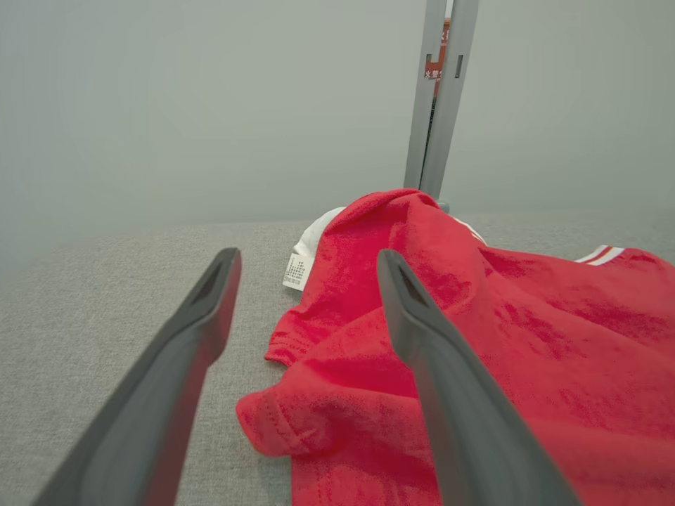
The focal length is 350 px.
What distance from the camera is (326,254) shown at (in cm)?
23.6

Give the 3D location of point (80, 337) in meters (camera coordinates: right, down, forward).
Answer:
(-0.185, 0.062, 0.228)

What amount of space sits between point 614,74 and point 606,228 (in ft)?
1.308

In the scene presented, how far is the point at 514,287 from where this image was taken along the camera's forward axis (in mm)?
228

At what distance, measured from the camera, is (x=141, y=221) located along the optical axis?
0.661m

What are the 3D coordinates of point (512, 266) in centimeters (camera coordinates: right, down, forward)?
(12.7, 1.0, 26.7)

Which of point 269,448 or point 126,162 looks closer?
point 269,448

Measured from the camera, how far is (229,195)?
65.0 centimetres

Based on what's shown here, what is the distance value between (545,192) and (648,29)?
0.965 ft

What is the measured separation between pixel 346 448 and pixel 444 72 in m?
0.586

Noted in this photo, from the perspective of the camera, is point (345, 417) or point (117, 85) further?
point (117, 85)

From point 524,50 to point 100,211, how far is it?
2.667 ft

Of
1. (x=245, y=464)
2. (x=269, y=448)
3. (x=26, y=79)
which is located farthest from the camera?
(x=26, y=79)

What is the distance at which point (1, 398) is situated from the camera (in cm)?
18.7

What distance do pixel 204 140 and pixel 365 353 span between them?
21.62 inches

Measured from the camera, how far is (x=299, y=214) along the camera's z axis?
68.8 centimetres

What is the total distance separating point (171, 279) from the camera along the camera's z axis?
28.0 centimetres

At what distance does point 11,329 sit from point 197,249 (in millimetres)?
159

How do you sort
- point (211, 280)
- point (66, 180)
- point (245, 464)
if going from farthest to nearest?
point (66, 180)
point (245, 464)
point (211, 280)

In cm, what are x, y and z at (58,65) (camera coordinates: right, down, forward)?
(-45.0, -30.5, 48.7)

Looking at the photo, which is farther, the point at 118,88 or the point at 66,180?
the point at 66,180

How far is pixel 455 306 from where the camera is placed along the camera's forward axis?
0.177m

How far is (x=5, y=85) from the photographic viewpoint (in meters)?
0.490
